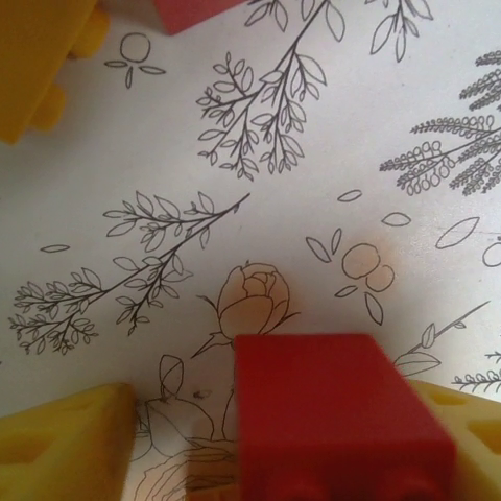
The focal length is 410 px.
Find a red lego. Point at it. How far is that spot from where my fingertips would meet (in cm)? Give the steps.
Where the fingertips would meet: at (261, 399), depth ≈ 9.4 cm
Red lego: at (334, 412), depth ≈ 6.8 cm
Ahead = object depth - fingertip depth = 6.8 - 9.4 = -2.6 cm
Right of the fingertips ≈ 1.2 cm
Down from the fingertips ≈ -0.7 cm
Total distance = sqrt(ahead^2 + right^2 + down^2) = sqrt((-2.6)^2 + 1.2^2 + (-0.7)^2) = 2.9 cm
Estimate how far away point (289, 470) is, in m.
0.061
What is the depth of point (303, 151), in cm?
8.5
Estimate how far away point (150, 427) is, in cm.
9.6
